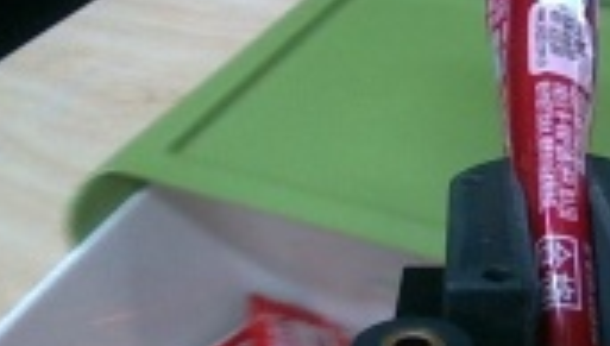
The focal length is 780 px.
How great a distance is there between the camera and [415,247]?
16.5 cm

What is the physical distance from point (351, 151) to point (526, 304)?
131 mm

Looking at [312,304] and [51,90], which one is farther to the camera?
[51,90]

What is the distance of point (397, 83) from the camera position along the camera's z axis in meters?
0.22

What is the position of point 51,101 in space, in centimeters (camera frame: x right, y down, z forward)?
(-15.2, -4.4, 52.4)

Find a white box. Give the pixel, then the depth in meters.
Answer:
(51, 340), 0.211 meters

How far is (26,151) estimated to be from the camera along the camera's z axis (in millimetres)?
484

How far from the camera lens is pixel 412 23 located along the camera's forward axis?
0.819ft

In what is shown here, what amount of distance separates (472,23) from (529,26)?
0.410ft

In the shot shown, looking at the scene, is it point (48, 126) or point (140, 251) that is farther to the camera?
point (48, 126)

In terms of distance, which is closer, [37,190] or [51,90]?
[37,190]

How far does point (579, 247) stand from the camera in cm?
9.0

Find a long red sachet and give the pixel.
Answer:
[544, 33]

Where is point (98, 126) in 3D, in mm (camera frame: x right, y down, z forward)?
(-116, -27, 489)

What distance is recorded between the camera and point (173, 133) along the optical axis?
22.3 cm

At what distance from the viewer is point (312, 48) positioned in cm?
24.9

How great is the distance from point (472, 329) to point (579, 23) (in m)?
0.07

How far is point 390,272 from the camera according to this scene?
219 mm
